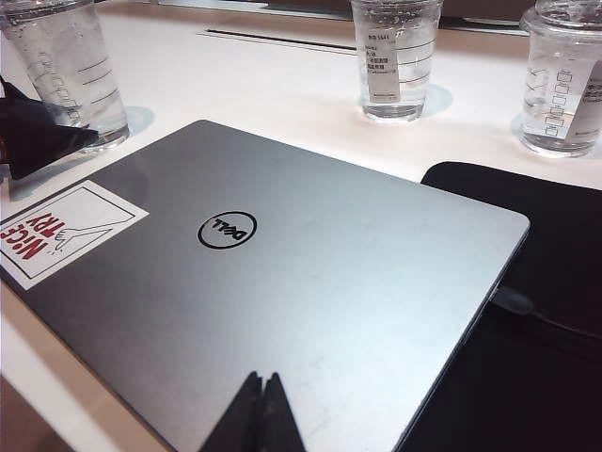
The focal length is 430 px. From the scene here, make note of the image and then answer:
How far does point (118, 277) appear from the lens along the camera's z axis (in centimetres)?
25.8

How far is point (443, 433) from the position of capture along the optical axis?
0.186m

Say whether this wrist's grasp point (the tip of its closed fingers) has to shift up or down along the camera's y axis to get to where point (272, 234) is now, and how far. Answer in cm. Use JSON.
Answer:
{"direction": "up", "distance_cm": 3.1}

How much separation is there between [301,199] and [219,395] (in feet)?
0.495

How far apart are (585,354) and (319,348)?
130 mm

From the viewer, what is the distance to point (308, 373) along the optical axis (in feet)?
0.642

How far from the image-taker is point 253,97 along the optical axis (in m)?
0.517

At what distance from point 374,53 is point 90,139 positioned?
27.6 centimetres

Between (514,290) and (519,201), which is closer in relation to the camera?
(514,290)

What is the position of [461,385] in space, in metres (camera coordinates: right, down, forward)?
(0.073, 0.076, 0.203)

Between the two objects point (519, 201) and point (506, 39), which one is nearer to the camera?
point (519, 201)

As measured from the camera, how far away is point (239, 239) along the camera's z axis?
276mm

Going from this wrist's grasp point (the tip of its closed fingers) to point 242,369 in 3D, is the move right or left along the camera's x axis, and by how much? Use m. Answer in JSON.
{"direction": "left", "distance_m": 0.021}

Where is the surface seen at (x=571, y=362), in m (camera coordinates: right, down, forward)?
(0.128, 0.066, 0.208)

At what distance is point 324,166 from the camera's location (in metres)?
0.336

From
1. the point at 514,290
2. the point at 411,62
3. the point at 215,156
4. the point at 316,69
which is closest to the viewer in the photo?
the point at 514,290

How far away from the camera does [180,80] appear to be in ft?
1.907

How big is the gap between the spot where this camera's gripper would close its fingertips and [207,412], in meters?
0.106

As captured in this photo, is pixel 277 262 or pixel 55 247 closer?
pixel 277 262

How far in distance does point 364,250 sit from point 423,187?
0.077m

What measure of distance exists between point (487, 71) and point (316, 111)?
0.226 m

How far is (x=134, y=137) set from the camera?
455 millimetres

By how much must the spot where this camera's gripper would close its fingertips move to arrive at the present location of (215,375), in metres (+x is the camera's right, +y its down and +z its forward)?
(-0.033, 0.033, 0.104)

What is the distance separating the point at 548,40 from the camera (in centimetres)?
30.9

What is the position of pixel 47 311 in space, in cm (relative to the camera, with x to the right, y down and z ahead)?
(-14.7, 4.9, 24.4)

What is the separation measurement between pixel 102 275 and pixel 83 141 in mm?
191

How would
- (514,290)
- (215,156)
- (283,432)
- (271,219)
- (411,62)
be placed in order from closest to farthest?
(283,432) → (514,290) → (271,219) → (215,156) → (411,62)
